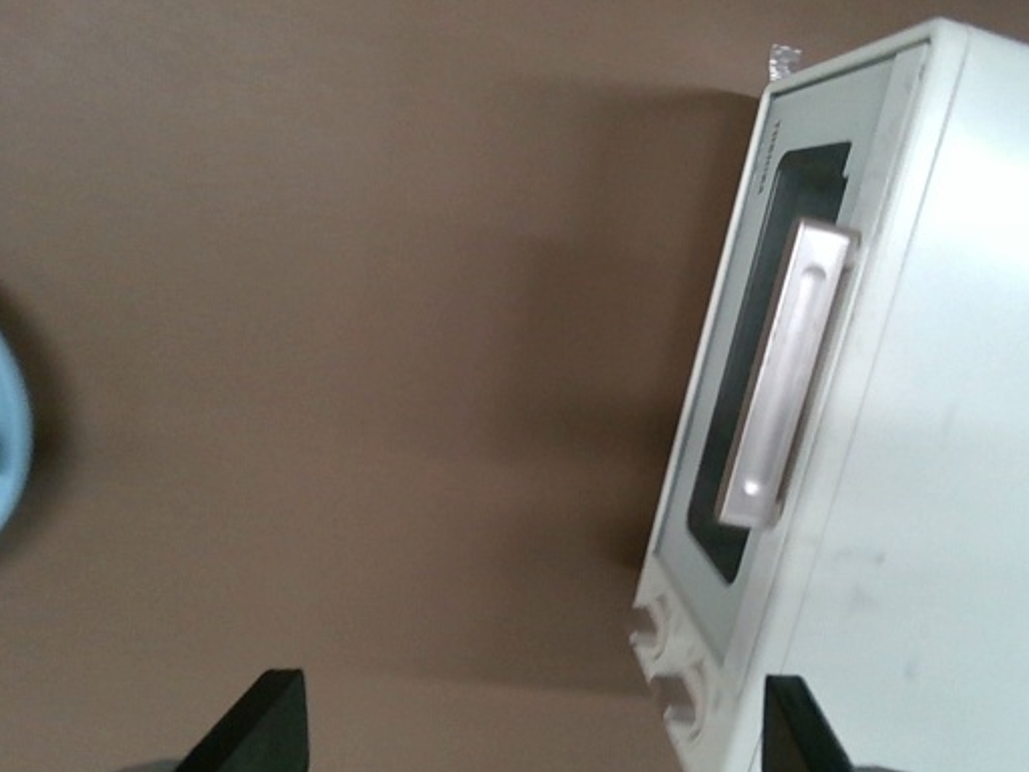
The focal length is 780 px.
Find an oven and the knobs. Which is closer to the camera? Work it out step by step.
Oven: pixel (1011, 431), depth ~ 33.4 cm
Knobs: pixel (672, 686), depth ~ 41.0 cm
Compare the depths: 33.4 < 41.0
Closer to the camera: oven
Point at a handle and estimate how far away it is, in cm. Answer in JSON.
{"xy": [792, 378], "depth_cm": 32.5}
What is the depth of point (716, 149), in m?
0.487
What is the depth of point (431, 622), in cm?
53.0
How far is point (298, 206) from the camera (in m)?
0.447
